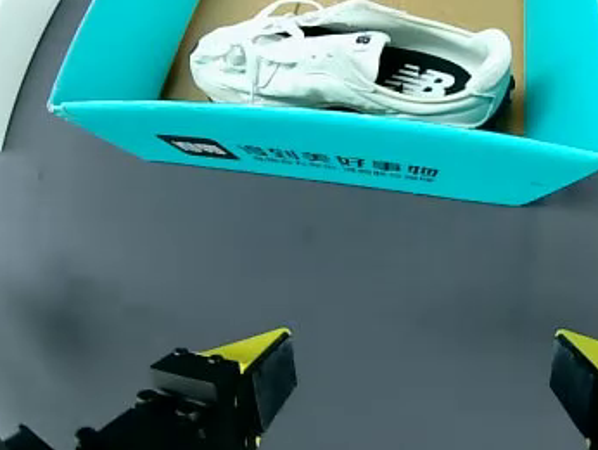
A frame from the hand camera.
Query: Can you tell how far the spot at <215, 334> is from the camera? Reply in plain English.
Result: 345 millimeters.
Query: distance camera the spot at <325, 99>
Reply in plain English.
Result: The depth is 257 millimeters.
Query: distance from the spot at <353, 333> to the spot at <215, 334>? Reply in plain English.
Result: roughly 137 millimeters
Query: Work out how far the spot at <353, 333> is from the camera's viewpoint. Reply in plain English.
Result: About 312 millimeters from the camera.
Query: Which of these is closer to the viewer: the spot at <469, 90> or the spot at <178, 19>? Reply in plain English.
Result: That would be the spot at <469, 90>.
